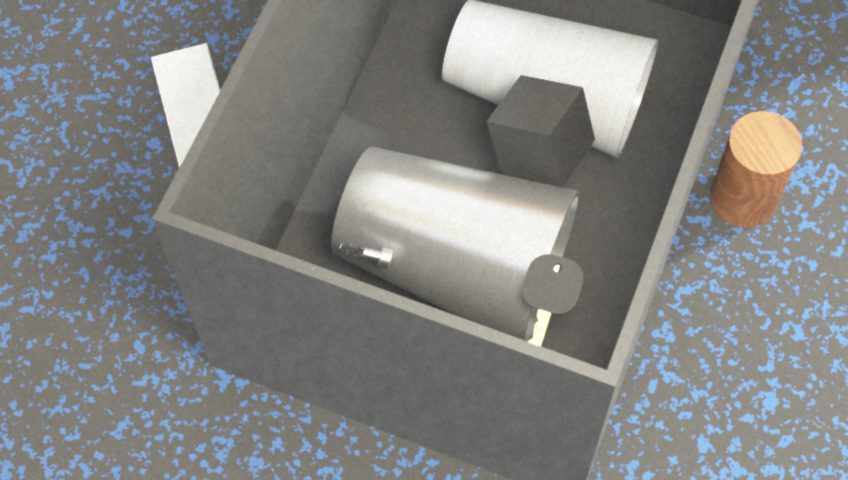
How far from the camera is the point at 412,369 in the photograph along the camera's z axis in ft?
2.117

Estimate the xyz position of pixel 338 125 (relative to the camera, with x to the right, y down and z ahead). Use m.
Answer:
(-0.047, -0.063, 0.817)

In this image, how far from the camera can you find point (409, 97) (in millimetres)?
824

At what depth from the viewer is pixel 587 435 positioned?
2.077ft

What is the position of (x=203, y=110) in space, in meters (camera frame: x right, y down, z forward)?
(-0.118, -0.069, 0.786)

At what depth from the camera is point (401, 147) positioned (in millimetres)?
810

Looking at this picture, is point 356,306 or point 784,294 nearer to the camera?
point 356,306

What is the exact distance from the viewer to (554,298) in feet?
2.242

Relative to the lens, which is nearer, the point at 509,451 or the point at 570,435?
the point at 570,435

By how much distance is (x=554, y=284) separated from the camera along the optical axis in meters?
0.685

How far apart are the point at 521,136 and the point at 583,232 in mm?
89

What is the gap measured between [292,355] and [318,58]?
0.153 metres

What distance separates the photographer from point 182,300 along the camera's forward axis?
30.52 inches

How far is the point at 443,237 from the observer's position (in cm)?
70.5

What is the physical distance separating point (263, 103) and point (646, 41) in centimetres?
21.4

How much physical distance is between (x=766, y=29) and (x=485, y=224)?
247 mm

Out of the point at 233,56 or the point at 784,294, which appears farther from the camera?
the point at 233,56
